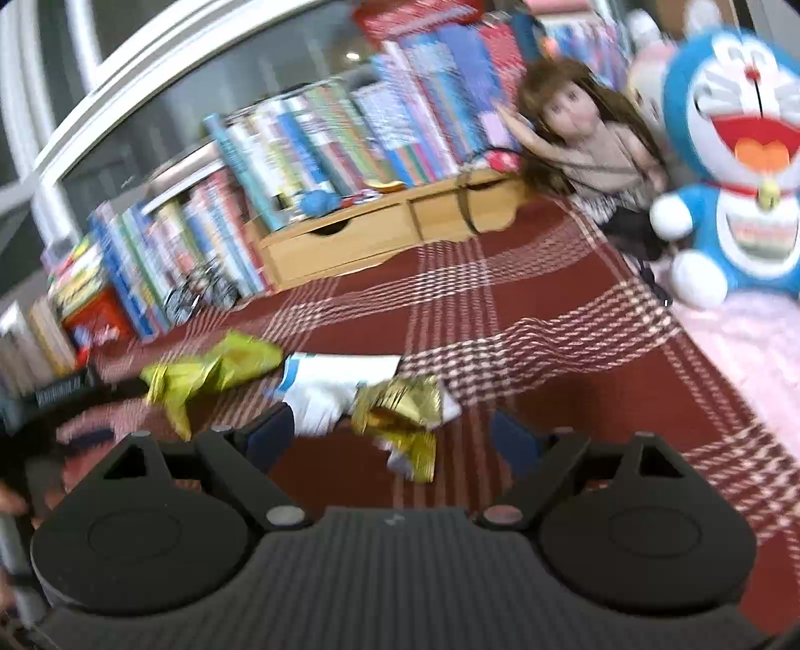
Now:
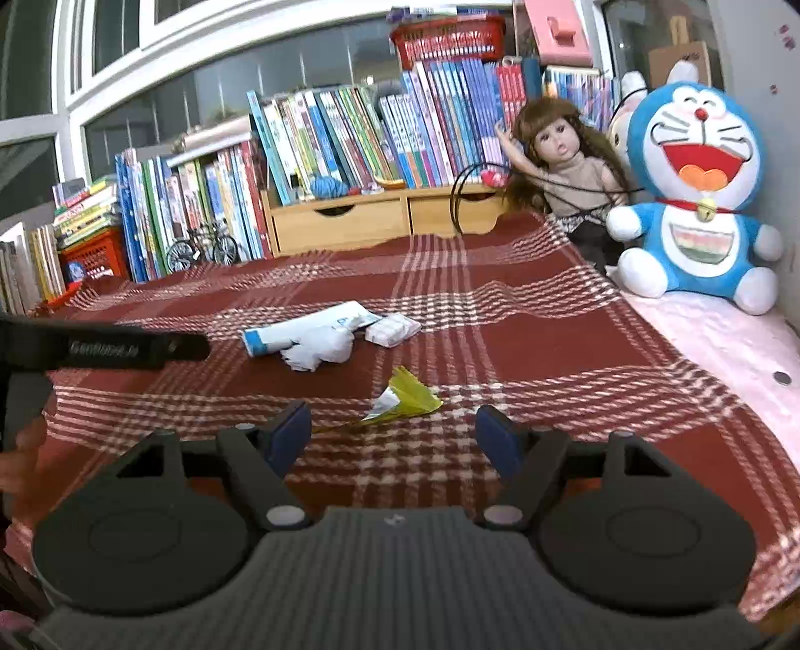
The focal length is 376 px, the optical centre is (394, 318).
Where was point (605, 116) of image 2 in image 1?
[617, 69]
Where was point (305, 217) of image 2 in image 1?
[299, 241]
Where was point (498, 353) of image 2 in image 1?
hidden
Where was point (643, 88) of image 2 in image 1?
[656, 32]
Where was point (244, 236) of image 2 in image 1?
[240, 270]
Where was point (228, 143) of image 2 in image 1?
[200, 176]
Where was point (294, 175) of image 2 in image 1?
[279, 196]
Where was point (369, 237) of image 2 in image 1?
[376, 251]
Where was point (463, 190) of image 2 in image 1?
[470, 181]
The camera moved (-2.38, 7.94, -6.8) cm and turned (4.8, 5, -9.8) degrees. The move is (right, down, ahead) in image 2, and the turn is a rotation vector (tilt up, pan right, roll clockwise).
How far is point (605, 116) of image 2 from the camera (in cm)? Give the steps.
Match in image 1: (617, 69)
Lens distortion: too large to triangulate
Estimated depth ~ 48.5 cm
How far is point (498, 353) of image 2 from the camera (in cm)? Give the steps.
Match in image 1: hidden, so can't triangulate
Estimated depth ~ 26.8 cm
